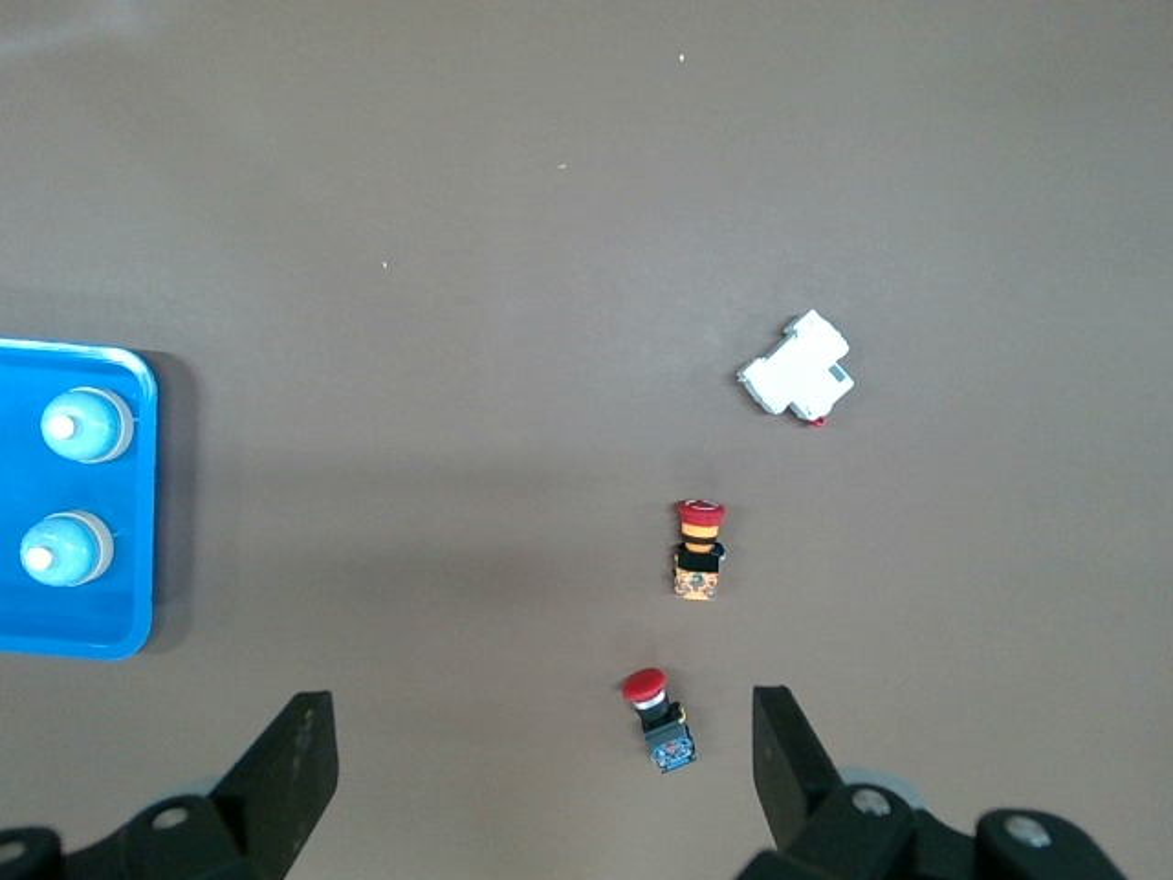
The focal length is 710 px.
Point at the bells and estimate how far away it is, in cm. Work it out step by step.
Pixel: (85, 428)
Endpoints: (87, 387), (87, 462)
Apparent span = 462 - 387 = 75 px
Physical span ≈ 6.2 cm
Distance from the camera = focal length * physical span / apparent span = 710 * 6.2 / 75 = 58.7 cm
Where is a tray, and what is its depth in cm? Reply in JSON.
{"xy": [28, 626], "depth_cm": 61.0}
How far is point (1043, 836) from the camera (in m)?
0.093
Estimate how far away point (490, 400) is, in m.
0.594
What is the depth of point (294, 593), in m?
0.614
